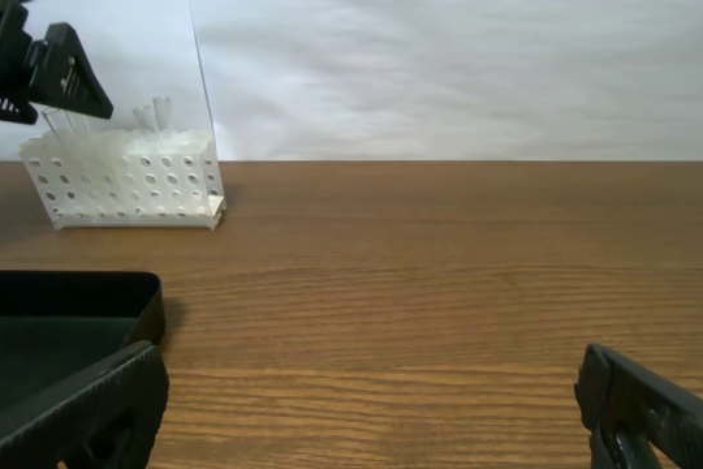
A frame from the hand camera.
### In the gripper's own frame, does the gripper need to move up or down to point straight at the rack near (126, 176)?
down

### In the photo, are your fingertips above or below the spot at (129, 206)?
below

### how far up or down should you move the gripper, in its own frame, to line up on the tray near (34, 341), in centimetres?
down 15.3

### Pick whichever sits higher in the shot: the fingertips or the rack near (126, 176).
the rack near (126, 176)

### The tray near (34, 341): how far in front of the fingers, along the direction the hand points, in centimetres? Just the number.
17.3

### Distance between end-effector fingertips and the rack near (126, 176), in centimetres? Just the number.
43.7

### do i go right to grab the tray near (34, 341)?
no

